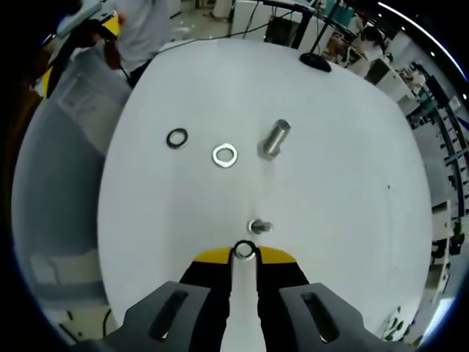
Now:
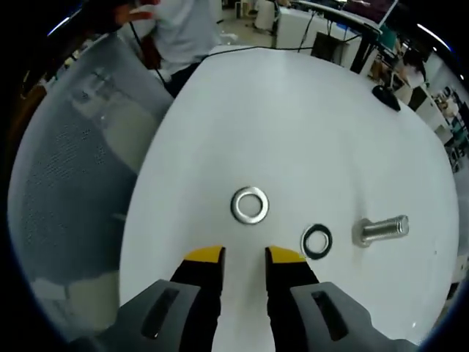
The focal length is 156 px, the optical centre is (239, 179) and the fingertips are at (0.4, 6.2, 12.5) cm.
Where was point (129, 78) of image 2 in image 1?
[101, 79]
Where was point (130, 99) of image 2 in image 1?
[103, 93]
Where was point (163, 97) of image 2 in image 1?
[126, 89]
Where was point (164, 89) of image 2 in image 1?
[127, 84]
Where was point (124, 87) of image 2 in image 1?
[97, 87]
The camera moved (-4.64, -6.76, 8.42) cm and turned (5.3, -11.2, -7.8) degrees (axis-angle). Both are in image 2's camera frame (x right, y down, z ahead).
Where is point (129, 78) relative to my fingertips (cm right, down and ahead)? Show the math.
In image 1: (101, 79)
Lens distortion: too large to triangulate
Depth by eye ≈ 14.0 cm
Right of the camera ≈ -15.3 cm
Down from the camera ≈ -14.1 cm
From the fingertips = (right, down, depth) - fingertips = (-15.3, -14.1, 14.0) - (0.4, 6.2, 12.5) = (-15.7, -20.3, 1.5) cm
If I closed now, would that point be between the fingertips? no
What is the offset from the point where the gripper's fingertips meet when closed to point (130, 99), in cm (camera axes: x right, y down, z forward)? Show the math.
In image 1: (103, 93)
Lens distortion: too large to triangulate
Depth by eye ≈ 15.7 cm
Right of the camera ≈ -15.2 cm
Down from the camera ≈ -11.2 cm
From the fingertips = (right, down, depth) - fingertips = (-15.2, -11.2, 15.7) - (0.4, 6.2, 12.5) = (-15.6, -17.4, 3.2) cm
If I closed now, would that point be between the fingertips? no
